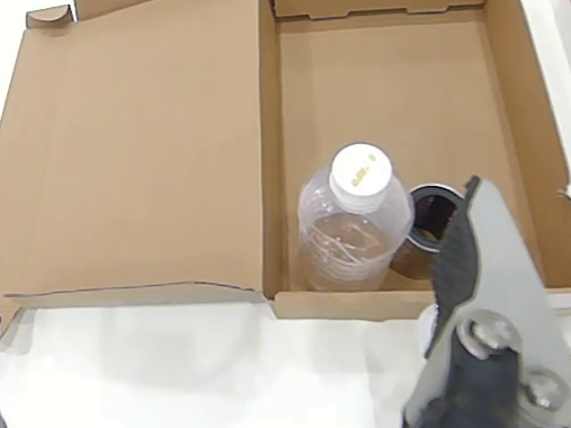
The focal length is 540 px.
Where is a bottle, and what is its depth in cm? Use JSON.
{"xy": [357, 212], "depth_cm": 28.4}
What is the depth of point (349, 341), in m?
0.41
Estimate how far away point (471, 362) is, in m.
0.08
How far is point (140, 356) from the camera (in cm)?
42.9
